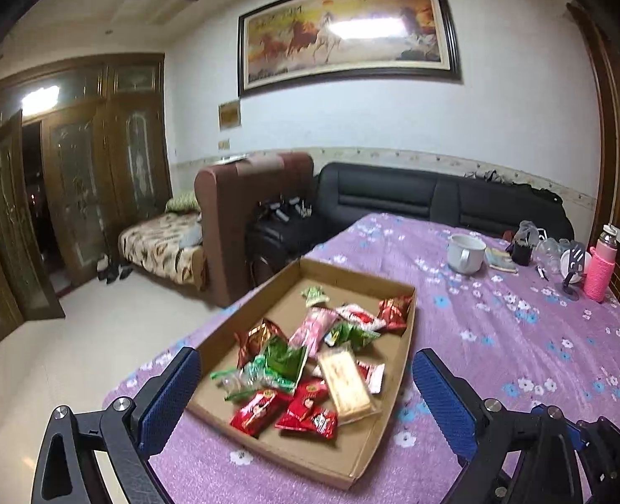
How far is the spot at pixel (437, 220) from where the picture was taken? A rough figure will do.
Looks like 5 ft.

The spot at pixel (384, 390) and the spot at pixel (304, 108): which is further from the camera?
The more distant is the spot at pixel (304, 108).

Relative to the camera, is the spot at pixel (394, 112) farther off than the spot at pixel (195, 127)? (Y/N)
N

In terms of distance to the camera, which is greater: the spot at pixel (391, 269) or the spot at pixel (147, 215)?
The spot at pixel (147, 215) is the more distant one.

